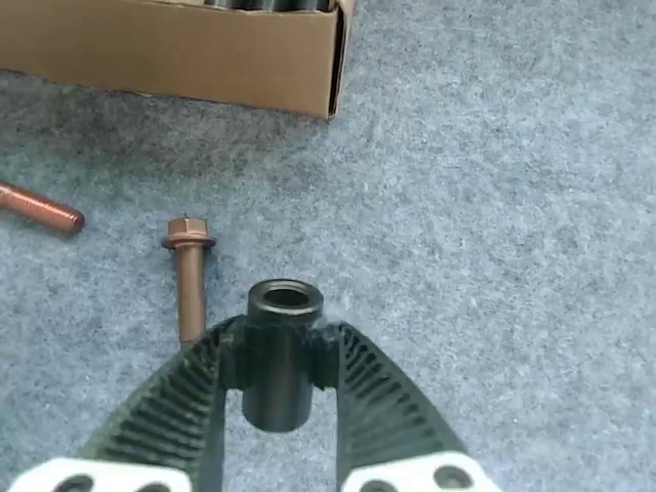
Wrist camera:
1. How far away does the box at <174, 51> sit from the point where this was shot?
approx. 16.8 centimeters
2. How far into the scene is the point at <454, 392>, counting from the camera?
approx. 17.3 centimeters
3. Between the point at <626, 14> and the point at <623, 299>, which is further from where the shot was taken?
the point at <626, 14>
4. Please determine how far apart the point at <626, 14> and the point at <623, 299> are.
approx. 13.8 centimeters
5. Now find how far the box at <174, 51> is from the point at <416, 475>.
approx. 15.6 centimeters
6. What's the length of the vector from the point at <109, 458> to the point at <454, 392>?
approx. 13.0 centimeters
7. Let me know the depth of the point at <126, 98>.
approx. 20.1 centimeters
